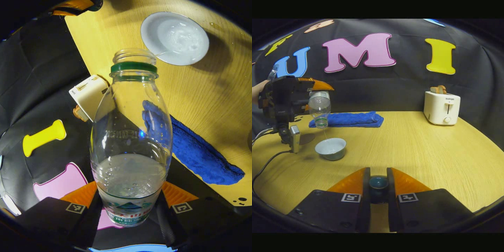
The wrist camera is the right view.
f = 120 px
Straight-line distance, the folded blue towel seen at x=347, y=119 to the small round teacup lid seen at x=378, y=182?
My estimate is 45.0 centimetres.
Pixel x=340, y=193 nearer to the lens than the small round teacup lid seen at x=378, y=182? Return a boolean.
true
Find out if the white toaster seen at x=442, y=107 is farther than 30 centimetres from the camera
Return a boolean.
true
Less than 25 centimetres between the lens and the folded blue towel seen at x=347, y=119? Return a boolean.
false
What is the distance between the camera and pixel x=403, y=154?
I'd say 29.7 centimetres.
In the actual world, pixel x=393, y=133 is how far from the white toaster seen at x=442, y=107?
Roughly 23.3 centimetres.
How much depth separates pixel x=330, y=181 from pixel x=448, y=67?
25.7 centimetres.
